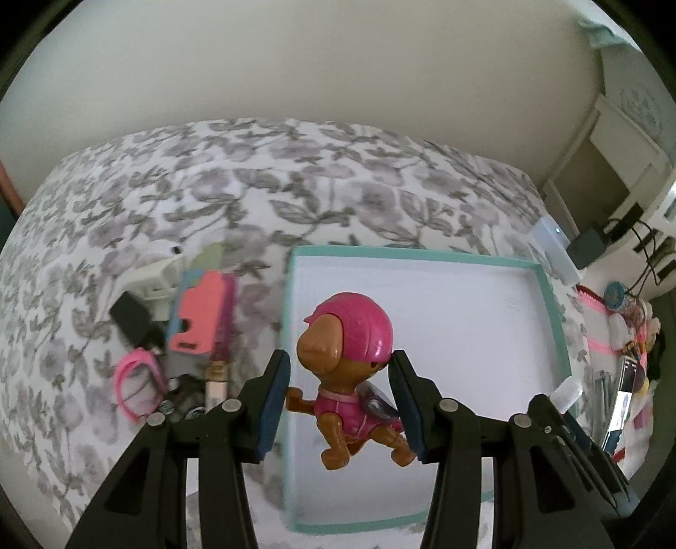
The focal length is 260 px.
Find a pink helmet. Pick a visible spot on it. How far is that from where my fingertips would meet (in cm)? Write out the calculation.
Where the fingertips would meet: at (336, 358), depth ≈ 13.1 cm
Pink helmet: at (367, 327), depth ≈ 9.7 cm
Ahead = object depth − fingertip depth = 9.7 − 13.1 = -3.4 cm
Right of the fingertips ≈ 1.2 cm
Down from the fingertips ≈ -2.1 cm
Total distance = √(ahead² + right² + down²) = √((-3.4)² + 1.2² + (-2.1)²) = 4.2 cm
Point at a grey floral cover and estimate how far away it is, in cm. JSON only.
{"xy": [257, 187], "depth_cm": 28.7}
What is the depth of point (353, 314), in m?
0.098
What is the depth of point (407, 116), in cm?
37.5
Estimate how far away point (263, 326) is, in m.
0.215
